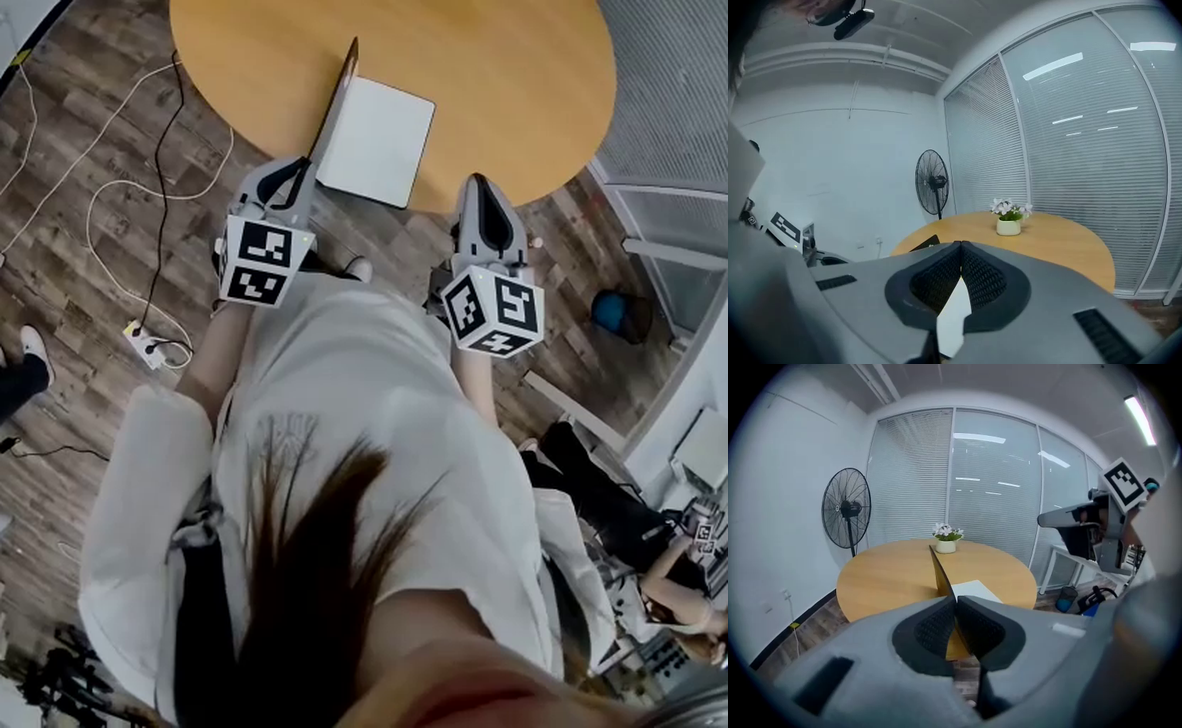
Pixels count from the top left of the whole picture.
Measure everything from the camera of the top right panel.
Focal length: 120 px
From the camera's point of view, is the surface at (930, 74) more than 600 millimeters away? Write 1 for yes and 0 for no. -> 1
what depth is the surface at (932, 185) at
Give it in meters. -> 1.446 meters
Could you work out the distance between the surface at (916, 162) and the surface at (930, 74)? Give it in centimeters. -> 142.4 centimeters
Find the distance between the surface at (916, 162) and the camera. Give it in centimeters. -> 169.7 centimeters
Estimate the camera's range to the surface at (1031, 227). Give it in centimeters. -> 57.3 centimeters
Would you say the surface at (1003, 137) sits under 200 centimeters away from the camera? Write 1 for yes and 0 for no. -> 1
